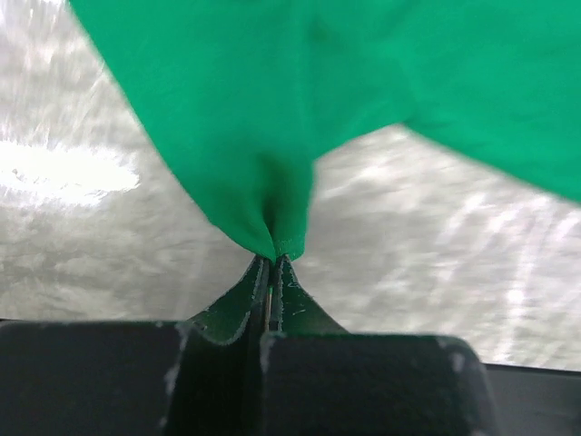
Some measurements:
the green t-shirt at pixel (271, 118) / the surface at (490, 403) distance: 15.0cm
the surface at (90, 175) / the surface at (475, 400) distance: 16.4cm
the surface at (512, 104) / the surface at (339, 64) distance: 11.3cm
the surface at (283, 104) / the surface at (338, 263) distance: 9.3cm
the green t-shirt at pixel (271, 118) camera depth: 16.3cm
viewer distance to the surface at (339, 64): 16.5cm
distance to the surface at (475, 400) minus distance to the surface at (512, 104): -17.4cm
